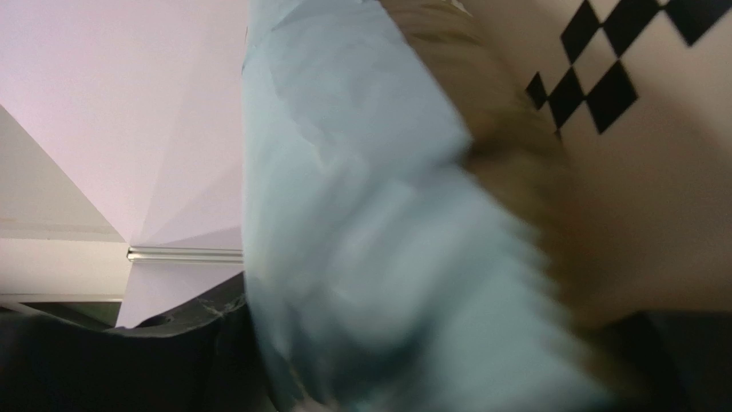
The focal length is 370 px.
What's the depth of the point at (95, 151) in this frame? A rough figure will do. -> 59cm
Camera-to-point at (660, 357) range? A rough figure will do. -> 3cm
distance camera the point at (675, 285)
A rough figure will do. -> 7cm
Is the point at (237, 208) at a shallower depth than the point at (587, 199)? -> nope
